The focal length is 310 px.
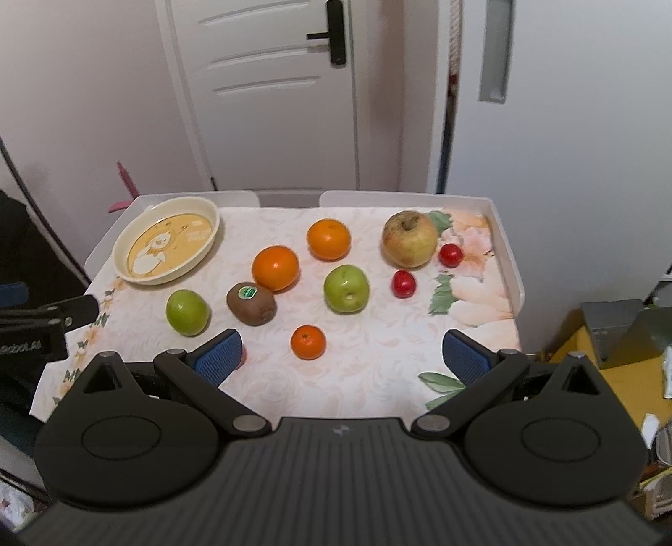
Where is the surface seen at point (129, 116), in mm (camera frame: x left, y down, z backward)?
(815, -560, -919)

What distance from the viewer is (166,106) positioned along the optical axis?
3.710 ft

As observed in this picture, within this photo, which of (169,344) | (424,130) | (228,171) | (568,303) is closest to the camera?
(169,344)

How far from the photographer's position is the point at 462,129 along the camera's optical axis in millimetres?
449

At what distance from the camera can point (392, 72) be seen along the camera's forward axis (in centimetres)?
105.9

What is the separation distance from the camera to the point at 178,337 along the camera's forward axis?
0.351 m

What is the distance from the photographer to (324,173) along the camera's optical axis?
1449mm

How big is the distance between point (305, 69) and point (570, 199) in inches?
41.77

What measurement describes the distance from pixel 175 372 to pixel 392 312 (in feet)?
1.019

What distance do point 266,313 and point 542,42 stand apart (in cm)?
55.2

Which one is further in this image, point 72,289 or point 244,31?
point 244,31

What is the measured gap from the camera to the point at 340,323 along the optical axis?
1.176 ft

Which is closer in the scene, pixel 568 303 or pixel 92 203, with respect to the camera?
pixel 568 303

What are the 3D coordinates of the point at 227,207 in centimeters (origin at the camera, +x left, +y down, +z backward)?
(19.8, -9.5, -52.4)

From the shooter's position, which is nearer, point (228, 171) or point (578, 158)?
point (578, 158)

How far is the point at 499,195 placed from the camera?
0.527 meters

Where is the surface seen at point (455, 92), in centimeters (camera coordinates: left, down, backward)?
(-18.0, -26.1, -41.2)

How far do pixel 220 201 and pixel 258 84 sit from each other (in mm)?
911

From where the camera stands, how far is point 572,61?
31.4 centimetres

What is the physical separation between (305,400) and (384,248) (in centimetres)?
21.4

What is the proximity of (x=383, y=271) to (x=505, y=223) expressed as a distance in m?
0.335

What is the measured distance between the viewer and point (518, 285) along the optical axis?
33.0 cm

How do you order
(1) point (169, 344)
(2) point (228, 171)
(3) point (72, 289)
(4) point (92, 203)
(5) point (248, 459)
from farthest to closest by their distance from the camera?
(2) point (228, 171) → (4) point (92, 203) → (3) point (72, 289) → (1) point (169, 344) → (5) point (248, 459)
